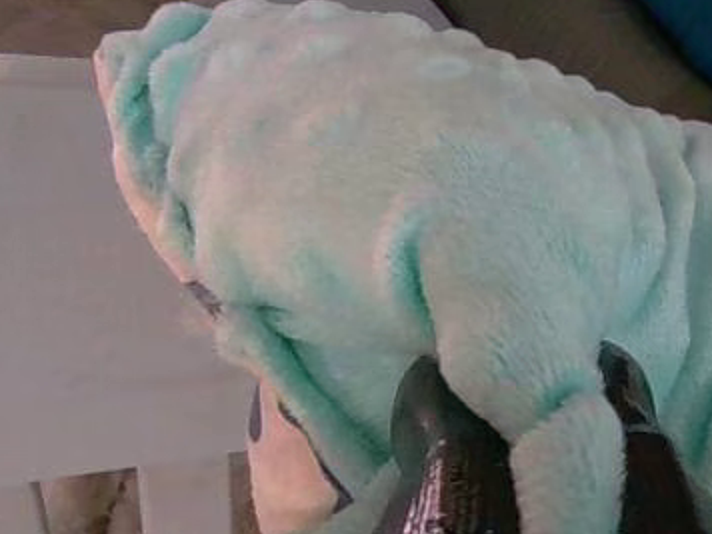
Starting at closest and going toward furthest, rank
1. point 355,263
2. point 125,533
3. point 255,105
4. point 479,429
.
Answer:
point 479,429
point 355,263
point 255,105
point 125,533

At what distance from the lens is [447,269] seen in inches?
3.26

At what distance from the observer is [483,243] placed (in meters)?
0.083

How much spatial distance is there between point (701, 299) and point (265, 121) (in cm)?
7.0

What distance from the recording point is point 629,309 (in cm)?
10.6

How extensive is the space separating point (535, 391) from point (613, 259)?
34 mm

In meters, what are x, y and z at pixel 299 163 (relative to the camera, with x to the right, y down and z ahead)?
(-0.007, -0.013, 0.109)

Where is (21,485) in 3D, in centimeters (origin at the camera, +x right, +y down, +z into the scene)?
(-14.4, 9.5, 36.7)

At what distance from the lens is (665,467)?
64mm

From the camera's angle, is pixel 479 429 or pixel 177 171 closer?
pixel 479 429

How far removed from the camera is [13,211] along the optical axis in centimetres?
30.3

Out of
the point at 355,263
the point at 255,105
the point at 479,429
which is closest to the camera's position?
the point at 479,429

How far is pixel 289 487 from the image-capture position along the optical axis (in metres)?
0.132

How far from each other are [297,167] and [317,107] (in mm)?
13

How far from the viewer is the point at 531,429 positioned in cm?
6.8

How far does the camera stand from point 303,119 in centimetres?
11.6

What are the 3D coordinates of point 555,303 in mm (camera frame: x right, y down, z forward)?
(20, 4, 78)

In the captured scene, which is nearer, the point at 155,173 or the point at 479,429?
the point at 479,429

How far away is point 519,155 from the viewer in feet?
0.310

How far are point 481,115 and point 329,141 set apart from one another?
0.020m

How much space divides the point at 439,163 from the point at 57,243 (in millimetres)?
249

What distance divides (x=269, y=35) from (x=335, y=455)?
7.5 centimetres

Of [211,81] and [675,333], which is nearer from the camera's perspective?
[675,333]
